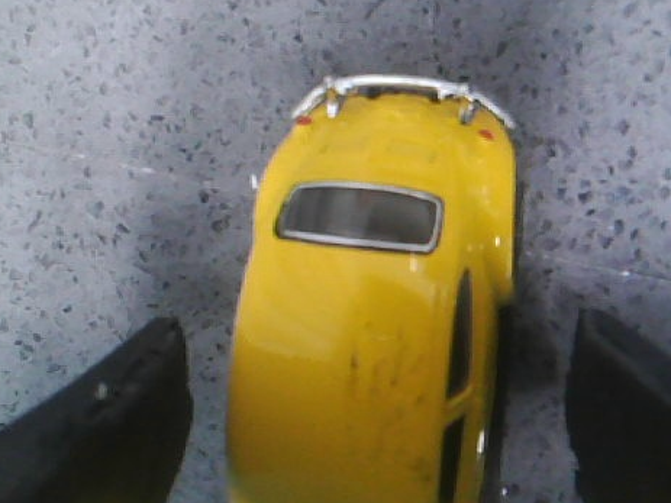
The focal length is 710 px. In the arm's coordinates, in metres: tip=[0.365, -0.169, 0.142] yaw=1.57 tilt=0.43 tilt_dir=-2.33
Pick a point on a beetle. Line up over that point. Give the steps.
Beetle: pixel (364, 358)
Where the gripper would land: (369, 400)
Offset right in the image ≈ 0.003 m
Offset up in the image ≈ 0.011 m
Image right, in the arm's axes = (cos(yaw), sin(yaw)) = (cos(1.57), sin(1.57)) = (0.001, 1.000)
Image up, in the arm's axes = (-sin(yaw), cos(yaw)) = (-1.000, 0.001)
Move = offset right * image right + offset up * image up = 0.003 * (0.001, 1.000) + 0.011 * (-1.000, 0.001) = (-0.011, 0.003) m
New position = tip + move = (0.365, -0.169) + (-0.011, 0.003) = (0.354, -0.166) m
Distance to move = sqrt((-0.011)^2 + 0.003^2) = 0.011 m
Already lined up (within 0.02 m)? 0.011 < 0.02, so yes
